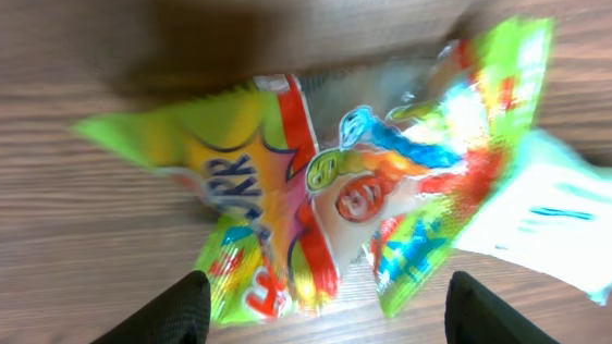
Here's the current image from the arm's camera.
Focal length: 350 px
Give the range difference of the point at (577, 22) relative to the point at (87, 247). -6.2 cm
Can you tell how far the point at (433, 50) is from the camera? 14.5 cm
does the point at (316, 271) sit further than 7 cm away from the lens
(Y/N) Y
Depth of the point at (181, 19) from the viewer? 13.6 cm
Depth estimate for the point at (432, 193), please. 13.2 cm
